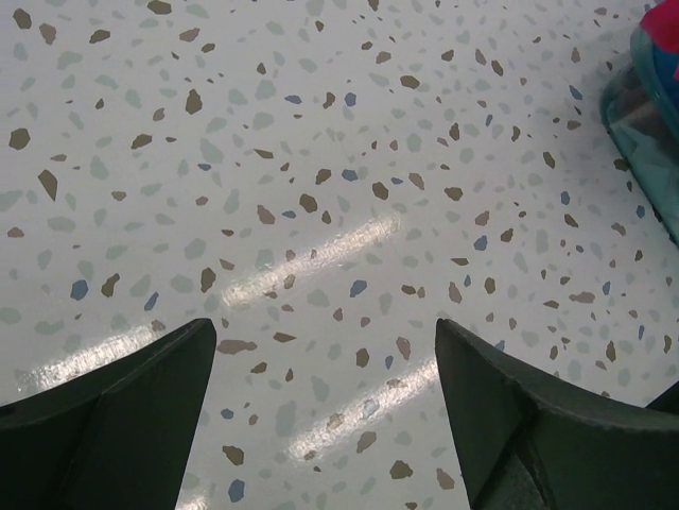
How far from the camera would you say the surface at (x=213, y=340) is? [m] Roughly is fine. Answer in JSON.

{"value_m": 0.15}

Estimate how far the surface at (x=272, y=105) lies from the surface at (x=189, y=45) in the physical scene. [m] Roughly is fine. Answer in JSON.

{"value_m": 0.09}

Which lies at a shorter distance from the camera: the surface at (x=189, y=45) or the surface at (x=116, y=230)? Answer in JSON.

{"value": "surface at (x=116, y=230)"}

camera to the surface at (x=429, y=65) distance pls
[m] Roughly is fine. Answer in JSON.

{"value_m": 0.44}

How far into the scene is the surface at (x=488, y=306), counting from the camera? [m] Roughly is fine. Answer in JSON.

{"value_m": 0.40}

Measure the straight-line distance from the surface at (x=213, y=340) to the surface at (x=450, y=252). [m] Roughly is fine. Answer in JSON.

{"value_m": 0.29}

